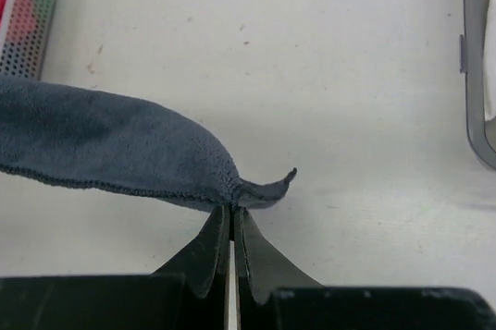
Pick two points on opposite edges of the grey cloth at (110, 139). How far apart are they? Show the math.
True size ≈ 4.8 cm
Edges: (102, 188), (118, 95)
Size in the image = sqrt((118 - 102)^2 + (188 - 95)^2) = 94 px
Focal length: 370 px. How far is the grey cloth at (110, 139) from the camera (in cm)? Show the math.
Distance = focal length * true size / size in the image = 370 * 4.8 / 94 = 18.9 cm
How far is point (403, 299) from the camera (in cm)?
3.3
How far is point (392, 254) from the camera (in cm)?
37.5
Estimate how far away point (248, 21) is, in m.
0.508
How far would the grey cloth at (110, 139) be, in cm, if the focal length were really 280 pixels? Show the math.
Distance = focal length * true size / size in the image = 280 * 4.8 / 94 = 14.3 cm
